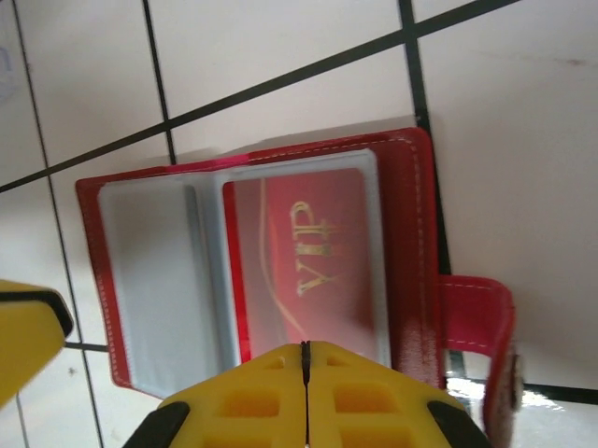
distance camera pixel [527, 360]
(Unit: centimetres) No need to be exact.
10 cm.
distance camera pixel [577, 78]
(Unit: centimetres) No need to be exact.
8 cm.
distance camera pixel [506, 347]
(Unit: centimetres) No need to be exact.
9 cm.
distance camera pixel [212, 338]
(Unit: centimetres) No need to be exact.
14 cm.
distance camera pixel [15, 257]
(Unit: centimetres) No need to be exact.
24 cm.
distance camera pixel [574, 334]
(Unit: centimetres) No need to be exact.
9 cm.
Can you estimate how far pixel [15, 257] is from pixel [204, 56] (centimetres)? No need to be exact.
20 cm.
